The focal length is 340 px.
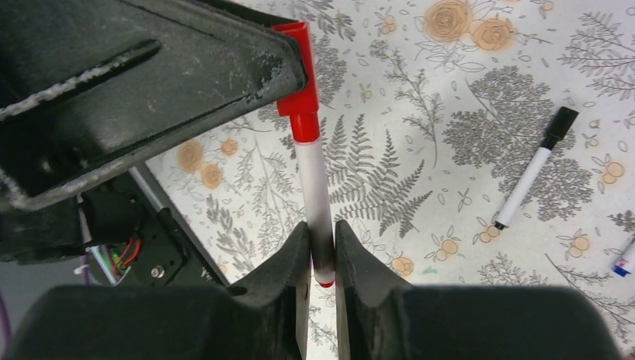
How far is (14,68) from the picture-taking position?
0.287ft

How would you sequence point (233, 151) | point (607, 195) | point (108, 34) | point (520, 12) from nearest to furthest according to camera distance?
point (108, 34), point (607, 195), point (520, 12), point (233, 151)

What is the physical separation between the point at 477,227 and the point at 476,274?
39 millimetres

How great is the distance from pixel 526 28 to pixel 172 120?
0.971ft

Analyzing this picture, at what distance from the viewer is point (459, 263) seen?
10.96 inches

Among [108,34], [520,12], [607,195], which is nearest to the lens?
[108,34]

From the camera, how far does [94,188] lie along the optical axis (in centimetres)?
39.8

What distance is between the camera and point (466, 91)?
0.934 ft

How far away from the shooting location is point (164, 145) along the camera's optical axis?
0.091m

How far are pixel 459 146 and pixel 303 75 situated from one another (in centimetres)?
23.3

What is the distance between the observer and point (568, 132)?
25.5cm

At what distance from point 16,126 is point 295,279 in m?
0.082

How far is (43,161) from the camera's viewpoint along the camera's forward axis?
92mm

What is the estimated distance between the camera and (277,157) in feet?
1.149

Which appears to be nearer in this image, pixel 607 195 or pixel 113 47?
pixel 113 47

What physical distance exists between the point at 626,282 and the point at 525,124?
5.32 inches

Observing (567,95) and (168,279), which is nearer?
(567,95)

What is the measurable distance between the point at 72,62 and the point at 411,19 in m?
0.290

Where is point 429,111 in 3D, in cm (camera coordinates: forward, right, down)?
(29.5, 9.9, -6.0)

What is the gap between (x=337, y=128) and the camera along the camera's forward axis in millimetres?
327

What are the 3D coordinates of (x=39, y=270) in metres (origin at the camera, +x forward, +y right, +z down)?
(0.483, -0.398, 0.131)

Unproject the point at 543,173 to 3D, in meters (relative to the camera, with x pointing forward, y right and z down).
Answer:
(0.259, 0.178, -0.006)

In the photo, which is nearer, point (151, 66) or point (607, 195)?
point (151, 66)
